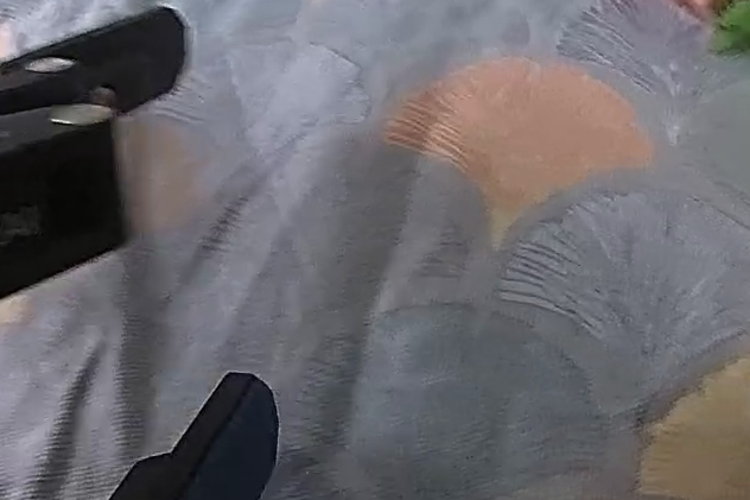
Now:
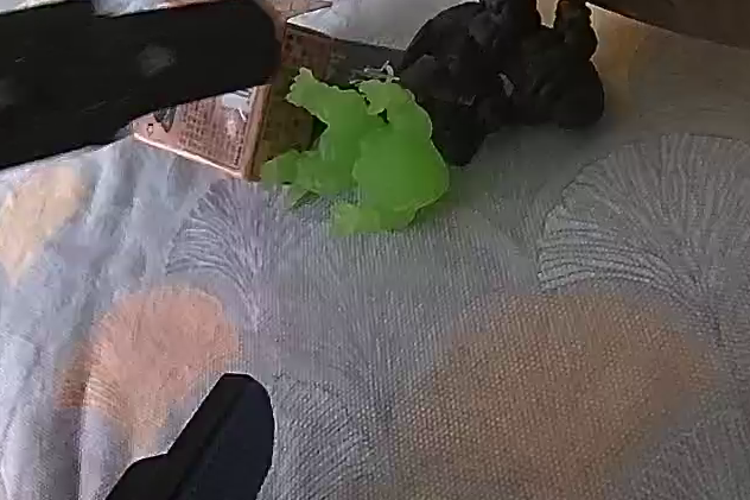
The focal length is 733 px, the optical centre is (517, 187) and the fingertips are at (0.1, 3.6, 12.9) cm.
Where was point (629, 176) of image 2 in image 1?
out of view
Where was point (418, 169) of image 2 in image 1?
out of view
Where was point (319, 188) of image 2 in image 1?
out of view
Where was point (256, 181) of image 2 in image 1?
[703, 11]
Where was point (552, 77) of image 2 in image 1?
out of view
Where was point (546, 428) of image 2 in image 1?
out of view
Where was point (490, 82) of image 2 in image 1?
out of view
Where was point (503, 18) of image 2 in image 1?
out of view
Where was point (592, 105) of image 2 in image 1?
out of view
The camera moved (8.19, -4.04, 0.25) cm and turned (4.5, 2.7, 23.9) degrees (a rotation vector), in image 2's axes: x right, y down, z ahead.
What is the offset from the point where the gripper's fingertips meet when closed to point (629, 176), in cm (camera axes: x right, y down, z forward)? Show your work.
In image 1: out of view, so can't triangulate
Estimated depth ≈ 15.6 cm
Right of the camera = (x − centre x) × depth ÷ focal length = (629 − 517) × 15.6 ÷ 733 = 2.4 cm
Down from the camera = (y − centre y) × depth ÷ focal length = (176 − 187) × 15.6 ÷ 733 = -0.2 cm
From the fingertips = (right, down, depth) − fingertips = (2.4, -0.2, 15.6) − (0.1, 3.6, 12.9) = (2.3, -3.8, 2.7) cm
Is that point where the fingertips would close? no
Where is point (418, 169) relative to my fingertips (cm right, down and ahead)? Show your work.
In image 1: out of view, so can't triangulate
Estimated depth ≈ 15.0 cm
Right of the camera = (x − centre x) × depth ÷ focal length = (418 − 517) × 15.0 ÷ 733 = -2.0 cm
Down from the camera = (y − centre y) × depth ÷ focal length = (169 − 187) × 15.0 ÷ 733 = -0.4 cm
From the fingertips = (right, down, depth) − fingertips = (-2.0, -0.4, 15.0) − (0.1, 3.6, 12.9) = (-2.1, -4.0, 2.1) cm
Is that point where the fingertips would close? no
